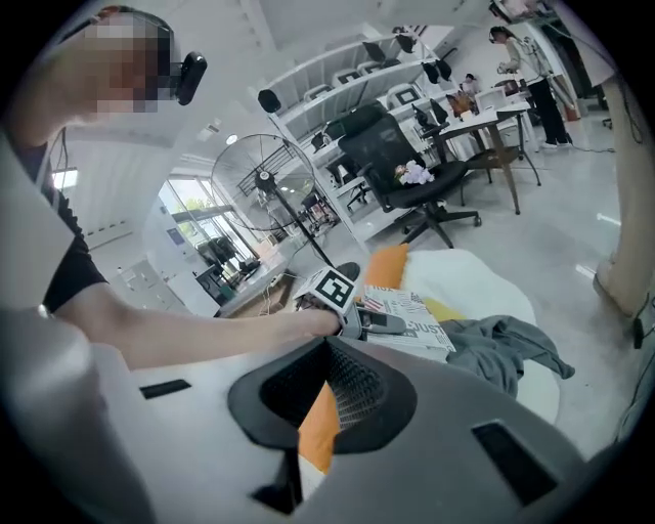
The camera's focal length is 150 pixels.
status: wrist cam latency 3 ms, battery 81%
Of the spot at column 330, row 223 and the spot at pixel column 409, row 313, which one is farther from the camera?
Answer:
spot at column 330, row 223
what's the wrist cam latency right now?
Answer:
3 ms
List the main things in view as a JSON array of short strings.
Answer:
["person wearing a headset", "standing fan", "office chair", "shelving", "table", "gripper with square marker", "grey cloth", "orange item", "printed paper or bag", "person standing in background"]
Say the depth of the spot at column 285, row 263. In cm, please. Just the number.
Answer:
217
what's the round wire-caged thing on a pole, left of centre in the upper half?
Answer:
A standing fan
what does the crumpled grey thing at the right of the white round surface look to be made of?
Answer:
Fabric
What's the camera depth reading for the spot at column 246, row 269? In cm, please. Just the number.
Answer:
378
